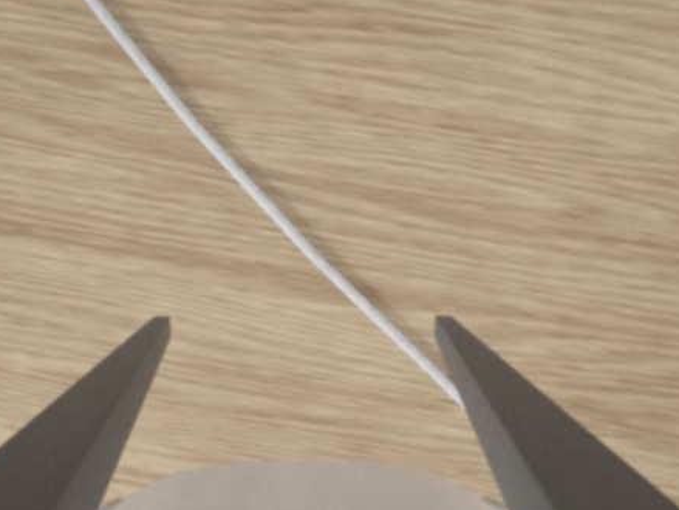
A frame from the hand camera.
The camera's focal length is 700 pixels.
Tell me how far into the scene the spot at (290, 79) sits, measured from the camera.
Approx. 13.8 inches.
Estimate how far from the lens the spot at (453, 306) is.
Approx. 15.2 inches.
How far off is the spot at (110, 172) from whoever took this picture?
Approx. 14.5 inches.
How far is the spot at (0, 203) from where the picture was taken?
Approx. 14.8 inches.
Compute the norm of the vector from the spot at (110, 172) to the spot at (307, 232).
Approx. 4.4 inches.
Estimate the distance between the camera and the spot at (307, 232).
Approx. 14.8 inches.
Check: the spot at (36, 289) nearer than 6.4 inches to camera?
No.
